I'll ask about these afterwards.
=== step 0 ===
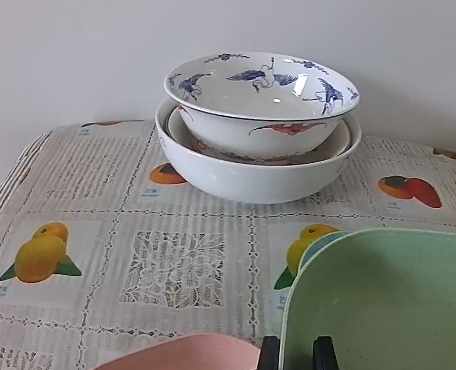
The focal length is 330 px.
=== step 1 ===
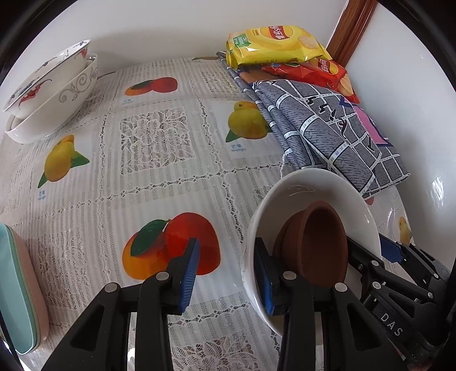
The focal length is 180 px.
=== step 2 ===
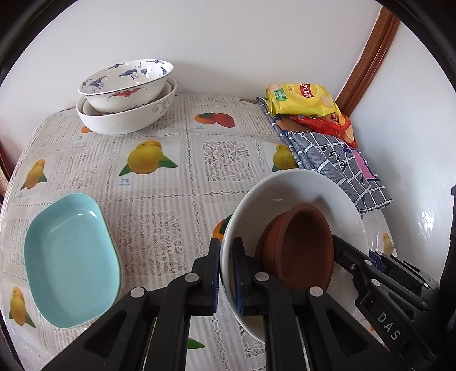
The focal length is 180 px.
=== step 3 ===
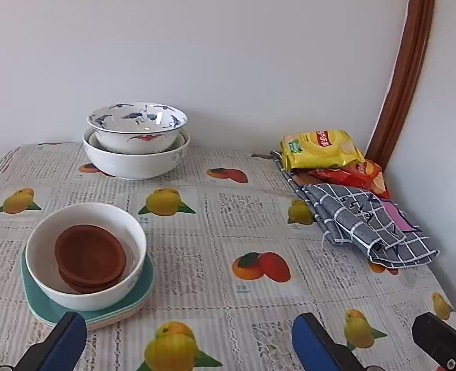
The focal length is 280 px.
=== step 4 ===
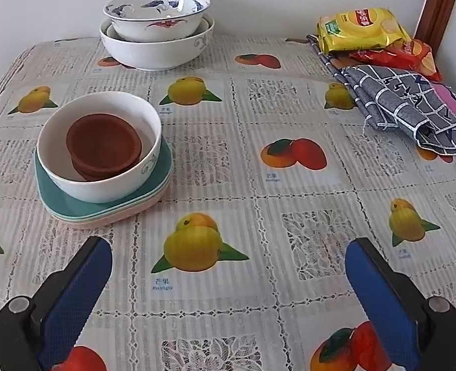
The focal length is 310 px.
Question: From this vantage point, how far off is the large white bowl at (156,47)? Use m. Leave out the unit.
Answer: 0.398

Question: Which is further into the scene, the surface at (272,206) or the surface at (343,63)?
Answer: surface at (343,63)

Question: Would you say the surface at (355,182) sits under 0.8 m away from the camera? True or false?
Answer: True.

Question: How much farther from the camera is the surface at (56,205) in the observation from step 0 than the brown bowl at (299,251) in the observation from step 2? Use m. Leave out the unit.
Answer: 0.189

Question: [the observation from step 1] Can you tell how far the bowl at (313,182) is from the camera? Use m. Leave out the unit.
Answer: 0.118

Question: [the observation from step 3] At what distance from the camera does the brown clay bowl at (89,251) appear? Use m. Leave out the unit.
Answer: 0.243

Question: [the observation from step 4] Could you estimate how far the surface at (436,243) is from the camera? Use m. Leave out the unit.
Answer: 0.298

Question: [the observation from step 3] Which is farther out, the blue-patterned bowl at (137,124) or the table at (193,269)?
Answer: blue-patterned bowl

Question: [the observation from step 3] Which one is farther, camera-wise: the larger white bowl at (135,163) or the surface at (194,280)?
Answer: larger white bowl at (135,163)

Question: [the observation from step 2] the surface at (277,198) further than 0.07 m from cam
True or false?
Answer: True.

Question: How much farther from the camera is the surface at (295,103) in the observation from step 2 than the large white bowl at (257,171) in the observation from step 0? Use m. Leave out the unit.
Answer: 0.092

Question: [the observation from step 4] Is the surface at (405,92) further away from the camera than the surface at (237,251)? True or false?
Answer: True.

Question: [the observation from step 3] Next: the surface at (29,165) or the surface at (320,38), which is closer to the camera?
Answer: surface at (29,165)

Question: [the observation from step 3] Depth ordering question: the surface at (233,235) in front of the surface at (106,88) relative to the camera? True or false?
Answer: True.

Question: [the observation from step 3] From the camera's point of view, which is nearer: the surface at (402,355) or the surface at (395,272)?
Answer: surface at (402,355)

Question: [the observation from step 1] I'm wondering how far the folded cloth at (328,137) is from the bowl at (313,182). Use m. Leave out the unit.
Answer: 0.061

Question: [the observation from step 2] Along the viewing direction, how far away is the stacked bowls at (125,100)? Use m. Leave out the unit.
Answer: 0.199

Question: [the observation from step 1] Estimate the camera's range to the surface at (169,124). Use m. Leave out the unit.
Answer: 0.181

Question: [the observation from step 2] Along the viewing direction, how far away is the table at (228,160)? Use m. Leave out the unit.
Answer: 0.279

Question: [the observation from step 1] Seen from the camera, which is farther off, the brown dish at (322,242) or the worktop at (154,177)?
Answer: worktop

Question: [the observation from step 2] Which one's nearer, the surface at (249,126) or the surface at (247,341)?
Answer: surface at (247,341)

